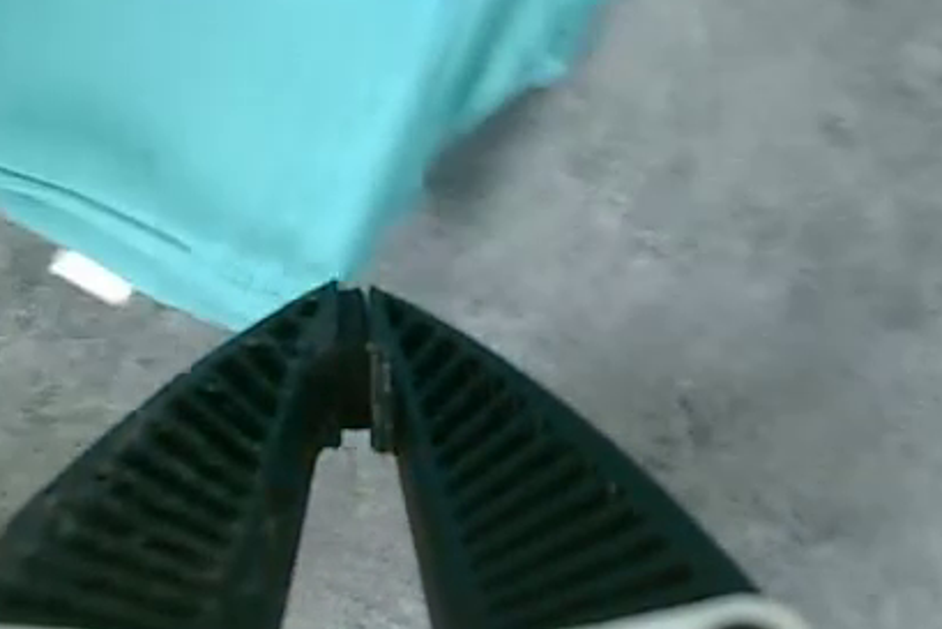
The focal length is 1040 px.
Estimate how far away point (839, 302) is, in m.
0.221
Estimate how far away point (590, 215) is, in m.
0.214
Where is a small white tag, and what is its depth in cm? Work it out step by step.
Location: (88, 277)
Opposite edges: (53, 256), (127, 298)
Size in the image = √((127 − 53)² + (298 − 256)²) = 85 px
True size ≈ 1.8 cm
Distance = focal length × true size / size in the image = 1040 × 1.8 / 85 = 22.0 cm
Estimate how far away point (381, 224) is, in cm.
21.4
